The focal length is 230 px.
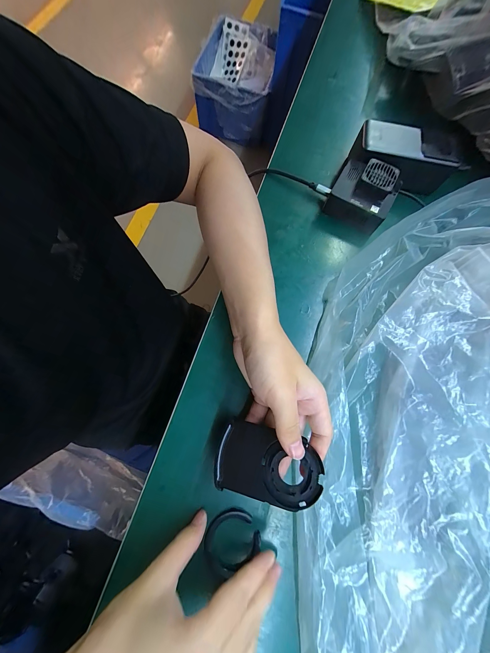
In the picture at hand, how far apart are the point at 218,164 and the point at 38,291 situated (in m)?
0.225

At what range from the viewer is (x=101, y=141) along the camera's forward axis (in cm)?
20.0

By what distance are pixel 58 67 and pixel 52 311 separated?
182 millimetres

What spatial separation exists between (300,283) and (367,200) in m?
0.137

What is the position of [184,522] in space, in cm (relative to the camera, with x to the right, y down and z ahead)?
(-5.5, 18.0, 21.5)

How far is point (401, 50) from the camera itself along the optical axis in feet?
1.240

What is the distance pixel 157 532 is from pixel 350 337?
0.269 m

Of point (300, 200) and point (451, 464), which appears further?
point (300, 200)

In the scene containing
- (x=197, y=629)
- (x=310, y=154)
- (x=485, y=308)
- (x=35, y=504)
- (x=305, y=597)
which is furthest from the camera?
(x=310, y=154)

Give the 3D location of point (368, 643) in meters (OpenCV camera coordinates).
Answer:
(0.096, 0.245, 0.180)

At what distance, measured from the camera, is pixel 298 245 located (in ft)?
1.019

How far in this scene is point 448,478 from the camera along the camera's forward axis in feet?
0.713

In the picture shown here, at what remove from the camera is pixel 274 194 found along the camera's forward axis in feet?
1.105

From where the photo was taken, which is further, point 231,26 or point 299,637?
point 231,26

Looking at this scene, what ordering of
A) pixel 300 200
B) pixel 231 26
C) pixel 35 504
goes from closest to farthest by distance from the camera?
pixel 300 200, pixel 35 504, pixel 231 26

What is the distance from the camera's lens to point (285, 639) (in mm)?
205

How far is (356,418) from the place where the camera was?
23.8cm

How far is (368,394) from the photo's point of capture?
0.791 feet

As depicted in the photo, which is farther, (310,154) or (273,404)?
(310,154)

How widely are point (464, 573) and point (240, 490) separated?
20.0 centimetres

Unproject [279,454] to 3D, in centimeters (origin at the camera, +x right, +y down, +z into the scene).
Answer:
(3.0, 11.2, 20.3)

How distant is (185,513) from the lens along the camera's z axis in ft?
0.719

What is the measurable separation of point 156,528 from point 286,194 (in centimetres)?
41.6
